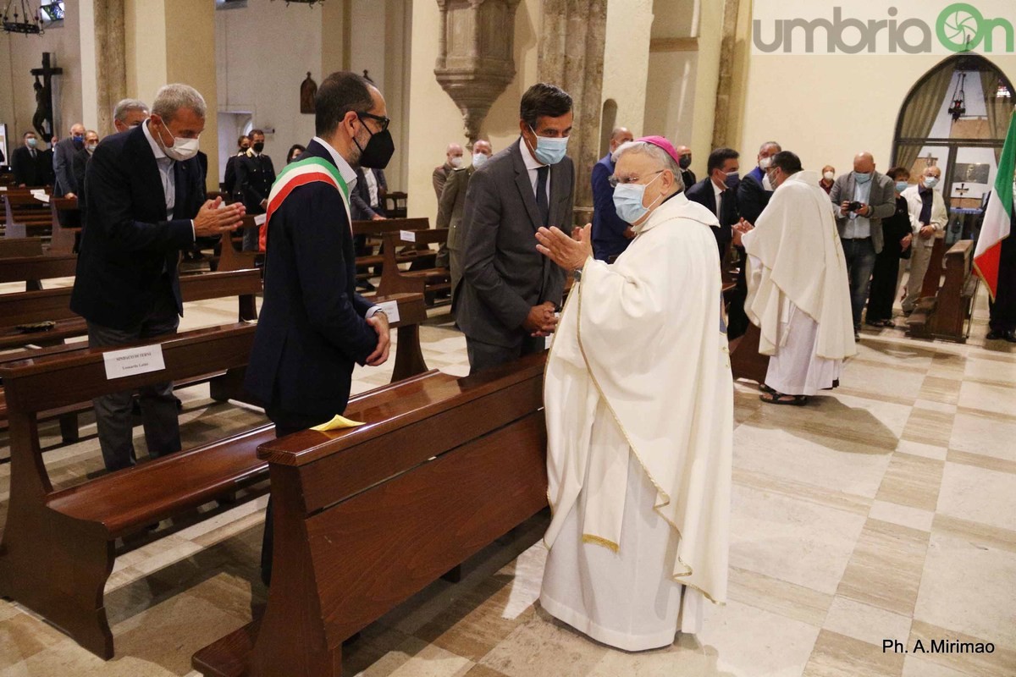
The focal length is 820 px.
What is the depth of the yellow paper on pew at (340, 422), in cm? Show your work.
Opposite edges: (310, 429), (362, 421)
Real size: about 14.3 cm
Size in pixels = sqrt((362 - 310)^2 + (429 - 421)^2) = 53 px
Depth = focal length * real size / size in pixels = 820 * 14.3 / 53 = 221.2 cm
